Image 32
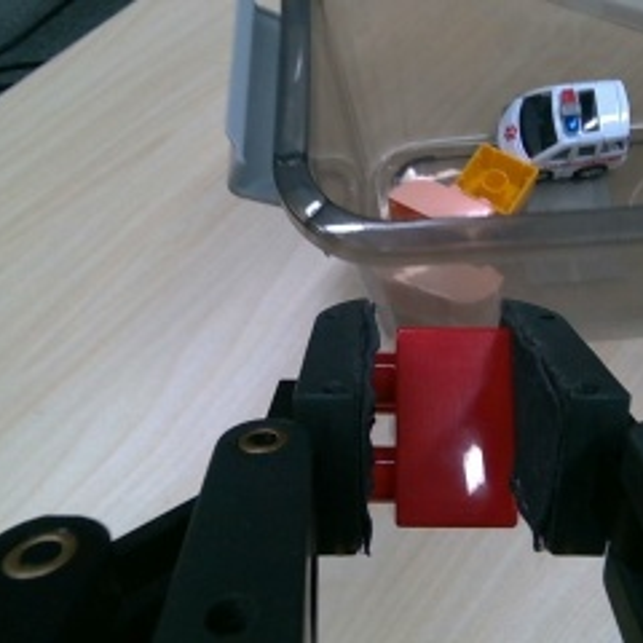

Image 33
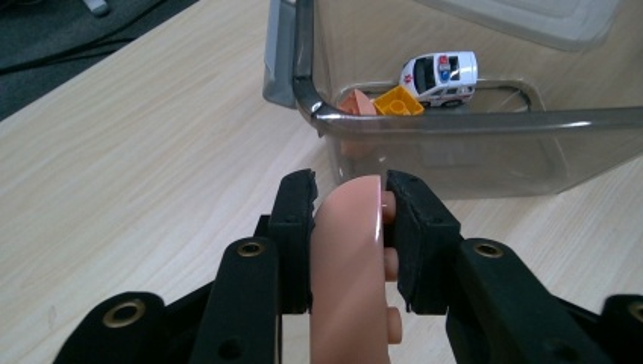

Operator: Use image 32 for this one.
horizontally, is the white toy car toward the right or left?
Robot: Right
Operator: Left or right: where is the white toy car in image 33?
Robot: Right
